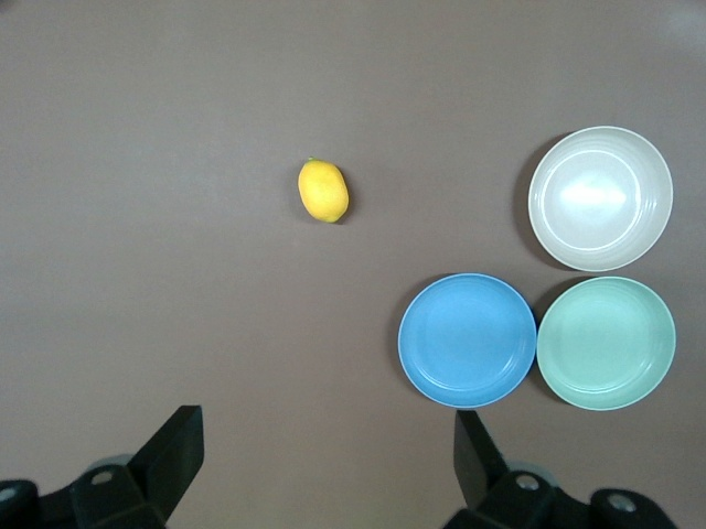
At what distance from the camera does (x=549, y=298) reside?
62.4cm

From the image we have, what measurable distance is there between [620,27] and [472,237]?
347mm

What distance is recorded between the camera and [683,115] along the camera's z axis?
59.1 cm

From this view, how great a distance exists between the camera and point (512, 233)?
2.016 feet

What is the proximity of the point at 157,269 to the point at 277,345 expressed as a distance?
0.210 m

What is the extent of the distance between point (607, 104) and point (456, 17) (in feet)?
0.796

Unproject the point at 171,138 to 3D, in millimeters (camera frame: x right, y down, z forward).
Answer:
(-264, -187, 607)

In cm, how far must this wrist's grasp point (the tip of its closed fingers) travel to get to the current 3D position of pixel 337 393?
50.0

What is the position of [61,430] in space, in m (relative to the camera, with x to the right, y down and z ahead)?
(-0.461, 0.252, 0.662)

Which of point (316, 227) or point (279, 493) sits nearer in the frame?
point (316, 227)

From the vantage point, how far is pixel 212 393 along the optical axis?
651 mm

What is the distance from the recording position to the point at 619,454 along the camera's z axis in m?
0.650

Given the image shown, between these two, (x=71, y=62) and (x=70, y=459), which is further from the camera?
(x=70, y=459)

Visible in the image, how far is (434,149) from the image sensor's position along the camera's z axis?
23.73 inches

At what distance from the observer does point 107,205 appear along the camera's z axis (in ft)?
2.032

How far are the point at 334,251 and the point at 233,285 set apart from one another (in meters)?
0.159

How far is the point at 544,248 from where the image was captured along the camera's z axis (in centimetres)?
59.1

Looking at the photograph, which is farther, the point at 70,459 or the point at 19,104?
the point at 70,459

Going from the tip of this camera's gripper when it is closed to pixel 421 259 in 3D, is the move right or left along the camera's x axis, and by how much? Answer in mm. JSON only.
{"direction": "right", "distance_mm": 105}

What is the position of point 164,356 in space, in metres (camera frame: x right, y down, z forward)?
(-0.290, 0.132, 0.645)

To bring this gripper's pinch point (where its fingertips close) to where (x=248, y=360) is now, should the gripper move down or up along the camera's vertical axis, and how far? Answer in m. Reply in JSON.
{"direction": "down", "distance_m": 0.076}

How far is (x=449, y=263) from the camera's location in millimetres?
621

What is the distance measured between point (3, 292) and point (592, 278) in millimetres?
864

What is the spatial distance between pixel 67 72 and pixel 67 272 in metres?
0.287

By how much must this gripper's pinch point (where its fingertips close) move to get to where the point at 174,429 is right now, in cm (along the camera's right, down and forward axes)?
(-4.6, -1.3, -3.3)
